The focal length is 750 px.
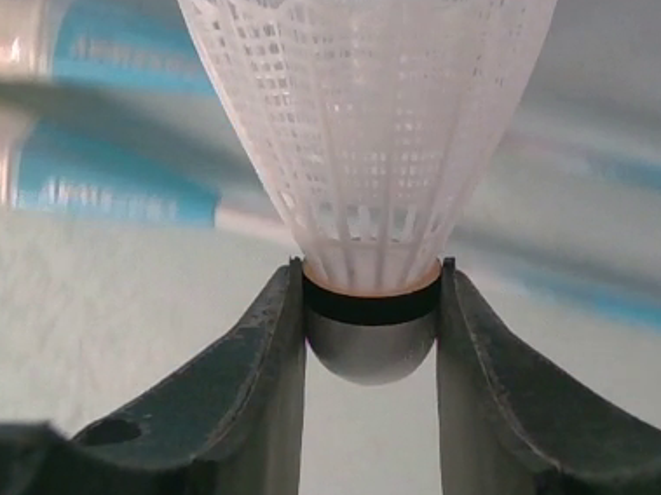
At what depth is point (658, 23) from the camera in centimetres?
18.3

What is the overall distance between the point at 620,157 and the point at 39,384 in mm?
177

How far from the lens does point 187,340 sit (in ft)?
0.725

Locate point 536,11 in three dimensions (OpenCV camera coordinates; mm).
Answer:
(33, -38, 117)

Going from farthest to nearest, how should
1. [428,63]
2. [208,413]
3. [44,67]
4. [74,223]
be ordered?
1. [74,223]
2. [44,67]
3. [428,63]
4. [208,413]

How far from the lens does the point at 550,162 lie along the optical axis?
0.646 feet

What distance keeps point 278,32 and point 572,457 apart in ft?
0.263

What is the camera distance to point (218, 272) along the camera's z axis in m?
0.213

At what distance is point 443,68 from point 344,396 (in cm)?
13.1

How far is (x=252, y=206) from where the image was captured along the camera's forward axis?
197 millimetres

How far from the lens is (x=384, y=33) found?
0.372 feet

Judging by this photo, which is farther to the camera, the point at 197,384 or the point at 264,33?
the point at 264,33

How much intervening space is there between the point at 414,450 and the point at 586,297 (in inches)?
2.74

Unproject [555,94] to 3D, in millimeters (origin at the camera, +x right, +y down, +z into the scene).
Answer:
(59, -40, 191)

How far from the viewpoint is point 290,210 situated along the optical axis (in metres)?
0.132

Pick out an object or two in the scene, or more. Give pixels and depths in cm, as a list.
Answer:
- white shuttlecock [368, 119]: 12.0 cm

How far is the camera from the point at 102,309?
0.219m

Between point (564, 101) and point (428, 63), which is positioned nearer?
point (428, 63)
